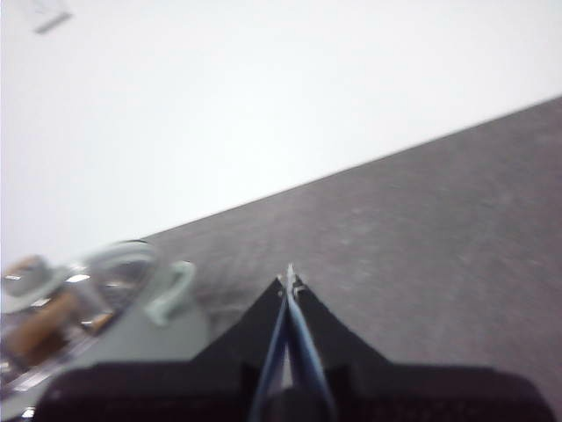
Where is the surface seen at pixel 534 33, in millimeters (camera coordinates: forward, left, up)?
(634, -394, 282)

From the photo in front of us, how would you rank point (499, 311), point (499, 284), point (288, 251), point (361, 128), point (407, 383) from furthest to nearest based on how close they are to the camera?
point (361, 128) → point (288, 251) → point (499, 284) → point (499, 311) → point (407, 383)

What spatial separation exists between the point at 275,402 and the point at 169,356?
0.32 meters

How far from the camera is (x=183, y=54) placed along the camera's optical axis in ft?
2.42

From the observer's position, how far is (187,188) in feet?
2.85

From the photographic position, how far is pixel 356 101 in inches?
28.61

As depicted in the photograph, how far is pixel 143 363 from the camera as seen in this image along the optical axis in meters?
0.06

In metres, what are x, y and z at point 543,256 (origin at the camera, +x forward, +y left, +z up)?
(0.383, -0.247, -0.045)

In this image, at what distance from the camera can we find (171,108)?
0.79 meters

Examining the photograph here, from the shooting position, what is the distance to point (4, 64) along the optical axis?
80.1cm

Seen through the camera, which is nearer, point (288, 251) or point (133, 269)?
point (133, 269)

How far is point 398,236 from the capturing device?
0.51 m

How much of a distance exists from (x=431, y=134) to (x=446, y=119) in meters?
0.04

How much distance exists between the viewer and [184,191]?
0.87 meters

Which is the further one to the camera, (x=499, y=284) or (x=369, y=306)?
(x=369, y=306)

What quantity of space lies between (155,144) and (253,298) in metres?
0.46

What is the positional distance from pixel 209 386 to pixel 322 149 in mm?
744

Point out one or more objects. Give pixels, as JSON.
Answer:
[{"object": "steamer", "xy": [97, 324]}]
